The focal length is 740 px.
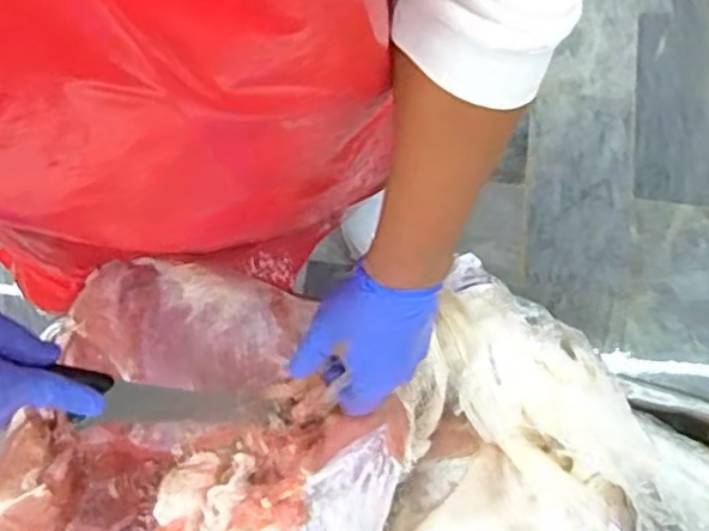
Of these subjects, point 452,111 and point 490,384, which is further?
point 490,384

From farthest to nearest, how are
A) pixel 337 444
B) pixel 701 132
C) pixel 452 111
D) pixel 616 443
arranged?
pixel 701 132, pixel 616 443, pixel 337 444, pixel 452 111

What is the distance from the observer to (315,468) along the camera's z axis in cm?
57.8

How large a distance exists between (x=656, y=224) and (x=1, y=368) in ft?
4.126

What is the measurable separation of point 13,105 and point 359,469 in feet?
1.456

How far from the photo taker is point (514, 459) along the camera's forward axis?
69.8 cm

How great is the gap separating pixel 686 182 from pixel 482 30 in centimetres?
125.8

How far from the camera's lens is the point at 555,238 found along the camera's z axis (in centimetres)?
141.3

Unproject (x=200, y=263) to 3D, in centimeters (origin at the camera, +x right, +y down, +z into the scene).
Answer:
(-14.1, -0.2, 66.4)

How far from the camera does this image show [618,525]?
711 millimetres

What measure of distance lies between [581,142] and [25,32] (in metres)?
1.357

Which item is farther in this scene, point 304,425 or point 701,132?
point 701,132

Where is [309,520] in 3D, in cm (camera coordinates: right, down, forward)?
(-3.7, 20.0, 59.4)

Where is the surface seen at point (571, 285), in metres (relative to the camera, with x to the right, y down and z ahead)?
(0.396, 0.033, 1.391)

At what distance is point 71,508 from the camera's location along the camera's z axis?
58.9cm

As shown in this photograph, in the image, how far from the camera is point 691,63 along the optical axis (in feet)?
4.895

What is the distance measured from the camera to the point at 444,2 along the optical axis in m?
0.354

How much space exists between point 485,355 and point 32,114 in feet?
1.667

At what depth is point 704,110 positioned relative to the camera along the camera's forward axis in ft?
4.842

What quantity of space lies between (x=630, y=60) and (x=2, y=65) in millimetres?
1461

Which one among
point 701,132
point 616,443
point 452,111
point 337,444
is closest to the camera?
point 452,111

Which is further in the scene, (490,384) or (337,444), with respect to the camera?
(490,384)

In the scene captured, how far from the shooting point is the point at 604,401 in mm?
677
